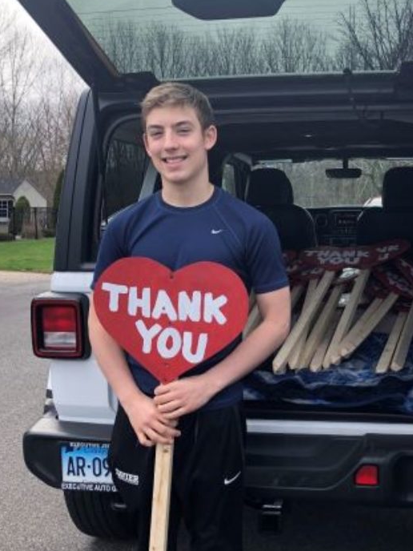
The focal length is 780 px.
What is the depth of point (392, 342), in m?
3.44
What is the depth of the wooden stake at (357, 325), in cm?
391.2
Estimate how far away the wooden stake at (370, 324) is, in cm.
369.5
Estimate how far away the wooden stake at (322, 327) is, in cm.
370.3
